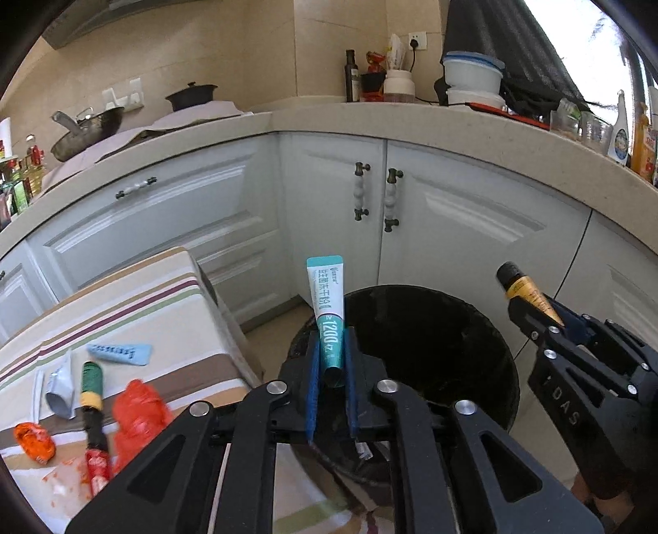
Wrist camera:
What distance is the round black trash bin at (x=485, y=329) from the camera at (millimetres)?
approx. 287 mm
What distance is the red crumpled bag at (x=138, y=415) from the camera at (millimetres)?
approx. 97 mm
What distance is the striped-cloth table at (x=136, y=296) from the camera at (millimetres)?
approx. 247 mm
What distance is the surface at (x=153, y=281) from the camera at (millimetres)?
approx. 271 mm
What distance is the surface at (x=392, y=123) from the camera at (millimetres)?
approx. 324 mm
What distance is the surface at (x=181, y=122) from the camera at (millimetres)?
approx. 482 mm
Find the depth of the surface at (x=355, y=424). I need it in millimetres.
approx. 65 mm
